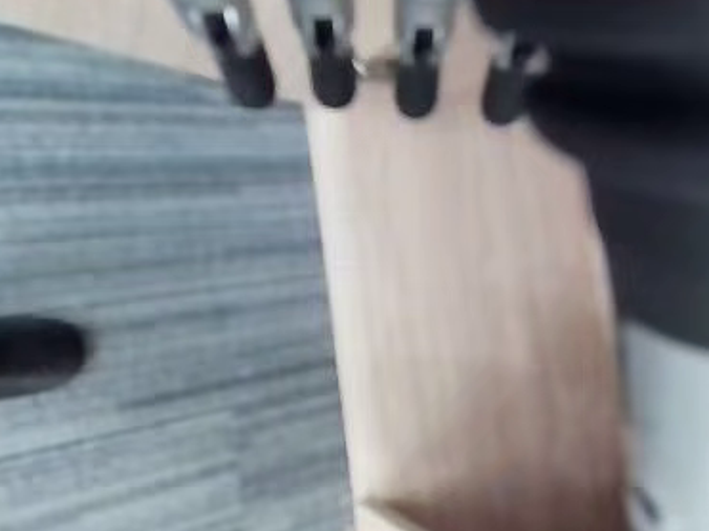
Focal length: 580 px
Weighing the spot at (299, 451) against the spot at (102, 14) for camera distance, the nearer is the spot at (102, 14).
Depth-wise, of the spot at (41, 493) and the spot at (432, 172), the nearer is the spot at (41, 493).
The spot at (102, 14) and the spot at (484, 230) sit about 42 cm from each other.
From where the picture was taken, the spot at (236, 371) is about 60 cm away.
